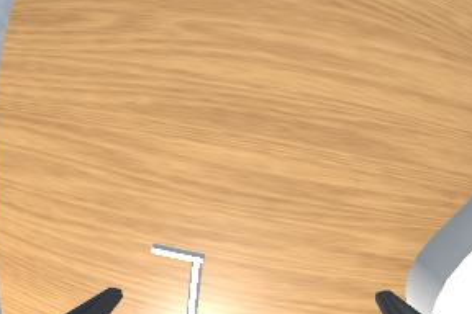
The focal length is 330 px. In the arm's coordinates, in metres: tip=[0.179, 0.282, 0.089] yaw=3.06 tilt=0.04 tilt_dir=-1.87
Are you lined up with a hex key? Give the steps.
Hex key: pixel (192, 290)
Spot straight below the gripper: (250, 257)
Gap right in the image ≈ -0.030 m
Gap up in the image ≈ -0.016 m
Image right, in the arm's axes = (cos(yaw), sin(yaw)) = (cos(3.06), sin(3.06)) = (-0.997, 0.082)
Image up, in the arm's axes = (-sin(yaw), cos(yaw)) = (-0.082, -0.997)
Move = gap right · image right + gap up · image up = -0.030 · (-0.997, 0.082) + (-0.016) · (-0.082, -0.997) = (0.031, 0.013) m
Target = tip + move = (0.179, 0.282) + (0.031, 0.013) = (0.210, 0.295) m
Distance to move = √(0.031² + 0.013²) = 0.034 m
Lined up (within 0.02 m)? 0.034 ≥ 0.02, so no
